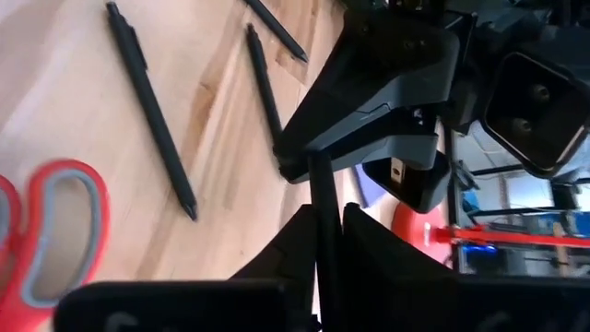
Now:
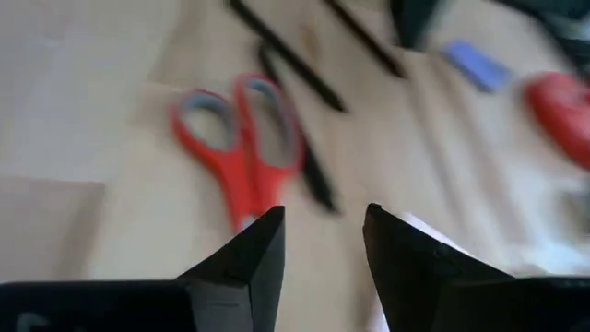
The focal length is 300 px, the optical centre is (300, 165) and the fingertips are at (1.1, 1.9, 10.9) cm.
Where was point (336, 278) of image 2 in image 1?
out of view
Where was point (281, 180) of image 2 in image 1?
[38, 325]
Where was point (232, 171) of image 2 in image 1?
out of view
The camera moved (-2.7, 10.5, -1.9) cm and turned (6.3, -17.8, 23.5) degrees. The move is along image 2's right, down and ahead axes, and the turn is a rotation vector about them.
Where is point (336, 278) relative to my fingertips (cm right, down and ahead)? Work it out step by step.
Same point in image 1: out of view, so can't triangulate
Depth ~ 16.4 cm
Right of the camera = (x - centre x) * depth / focal length = (336 - 300) * 16.4 / 300 = 2.0 cm
Down from the camera = (y - centre y) * depth / focal length = (278 - 165) * 16.4 / 300 = 6.2 cm
Offset = (right, down, depth) - fingertips = (2.0, 6.2, 16.4) - (1.1, 1.9, 10.9) = (0.9, 4.3, 5.5) cm
Would the fingertips close on that exact spot? no
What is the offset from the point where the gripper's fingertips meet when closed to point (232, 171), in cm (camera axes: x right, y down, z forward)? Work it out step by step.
Same point in image 1: out of view, so can't triangulate
Depth ~ 16.2 cm
Right of the camera = (x - centre x) * depth / focal length = (232 - 300) * 16.2 / 300 = -3.7 cm
Down from the camera = (y - centre y) * depth / focal length = (171 - 165) * 16.2 / 300 = 0.3 cm
Offset = (right, down, depth) - fingertips = (-3.7, 0.3, 16.2) - (1.1, 1.9, 10.9) = (-4.8, -1.6, 5.3) cm
Would the fingertips close on that exact spot? no
